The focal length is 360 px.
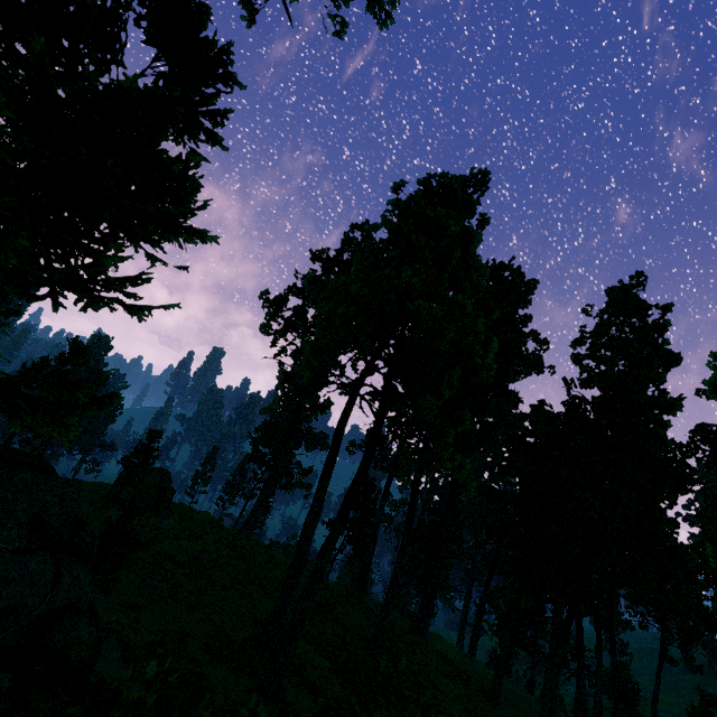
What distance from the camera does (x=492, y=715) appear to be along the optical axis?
23.0 meters

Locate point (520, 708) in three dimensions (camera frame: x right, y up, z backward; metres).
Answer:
(12.45, -26.93, -27.58)

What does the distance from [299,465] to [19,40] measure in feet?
225

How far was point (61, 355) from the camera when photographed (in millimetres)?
30156

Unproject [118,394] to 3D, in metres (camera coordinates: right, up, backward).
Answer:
(-5.85, -0.89, -8.73)

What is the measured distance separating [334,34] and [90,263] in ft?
91.0

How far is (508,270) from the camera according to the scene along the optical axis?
4634 cm

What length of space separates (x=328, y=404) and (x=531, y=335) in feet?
94.0

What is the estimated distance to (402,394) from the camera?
675 inches

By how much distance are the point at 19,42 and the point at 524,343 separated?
44856mm

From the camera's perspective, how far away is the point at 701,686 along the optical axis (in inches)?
2997

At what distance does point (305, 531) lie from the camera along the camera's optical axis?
17.6 metres

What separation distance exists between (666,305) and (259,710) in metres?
47.6

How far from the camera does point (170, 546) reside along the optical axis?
66.6 feet

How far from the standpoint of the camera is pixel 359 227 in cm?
3606

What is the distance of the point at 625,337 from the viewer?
38.0 m

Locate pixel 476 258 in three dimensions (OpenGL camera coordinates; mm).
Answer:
(7135, 6053, -21641)
